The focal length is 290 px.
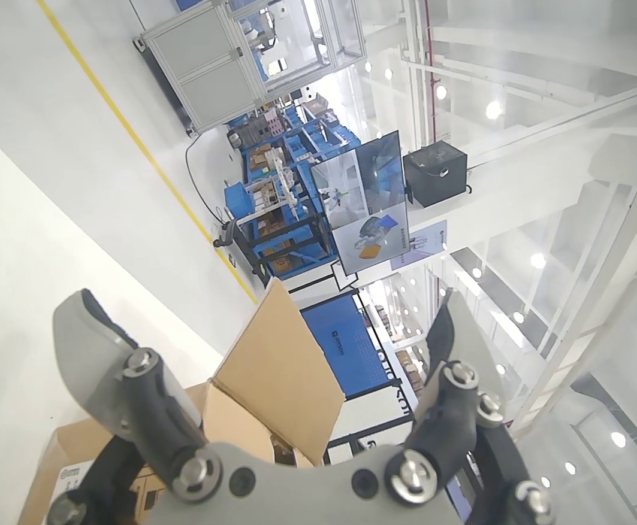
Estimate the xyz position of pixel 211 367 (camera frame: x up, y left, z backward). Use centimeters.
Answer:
(-20.2, 20.6, -52.9)

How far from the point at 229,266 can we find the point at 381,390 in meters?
2.17

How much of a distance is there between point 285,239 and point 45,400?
3173 mm

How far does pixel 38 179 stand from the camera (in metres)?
1.02

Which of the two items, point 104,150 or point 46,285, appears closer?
point 46,285

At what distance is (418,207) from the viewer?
3.83 metres

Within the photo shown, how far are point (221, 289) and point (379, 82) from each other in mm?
5948

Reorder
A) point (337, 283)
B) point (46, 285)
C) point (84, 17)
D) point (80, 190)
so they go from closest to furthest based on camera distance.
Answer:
1. point (46, 285)
2. point (80, 190)
3. point (84, 17)
4. point (337, 283)

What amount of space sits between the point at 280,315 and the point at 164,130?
9.020ft

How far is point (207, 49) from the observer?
105.97 inches

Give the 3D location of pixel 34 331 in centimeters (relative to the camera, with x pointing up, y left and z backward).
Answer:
(-6.4, 27.0, -24.4)

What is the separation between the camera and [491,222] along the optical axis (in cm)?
399.0

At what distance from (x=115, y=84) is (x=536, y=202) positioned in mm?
4807

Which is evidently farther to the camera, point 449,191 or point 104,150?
point 449,191

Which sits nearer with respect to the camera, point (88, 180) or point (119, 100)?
point (88, 180)

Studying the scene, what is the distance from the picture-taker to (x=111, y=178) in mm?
1482

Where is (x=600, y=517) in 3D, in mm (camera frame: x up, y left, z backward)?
(-3812, -4279, -3703)

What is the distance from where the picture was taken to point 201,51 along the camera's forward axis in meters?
2.68

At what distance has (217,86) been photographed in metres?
2.88

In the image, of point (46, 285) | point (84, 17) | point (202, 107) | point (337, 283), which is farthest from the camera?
point (337, 283)

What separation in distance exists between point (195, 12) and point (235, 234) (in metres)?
2.02

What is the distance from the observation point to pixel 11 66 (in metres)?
1.04

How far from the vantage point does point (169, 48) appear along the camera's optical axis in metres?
2.60
